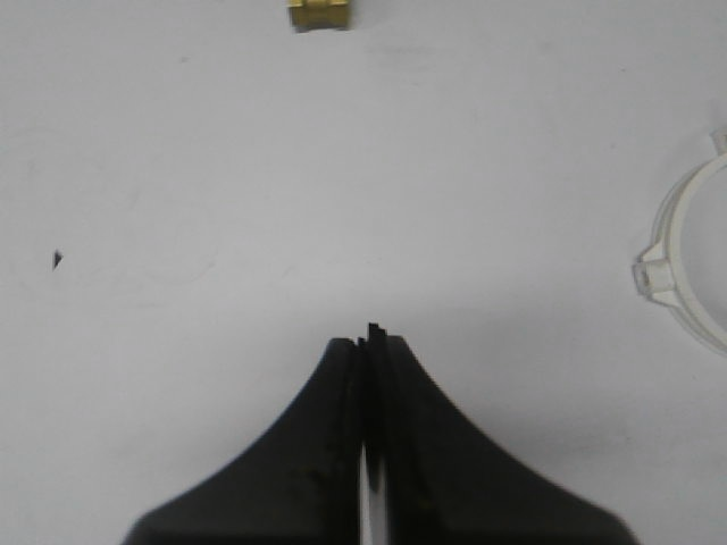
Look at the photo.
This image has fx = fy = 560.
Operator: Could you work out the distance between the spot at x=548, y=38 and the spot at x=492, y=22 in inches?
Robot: 1.4
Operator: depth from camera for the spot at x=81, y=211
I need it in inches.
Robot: 12.5
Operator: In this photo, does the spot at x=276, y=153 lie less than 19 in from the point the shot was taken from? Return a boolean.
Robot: True
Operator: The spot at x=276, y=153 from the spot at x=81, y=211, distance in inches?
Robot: 4.5
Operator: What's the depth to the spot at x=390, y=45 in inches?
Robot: 13.2
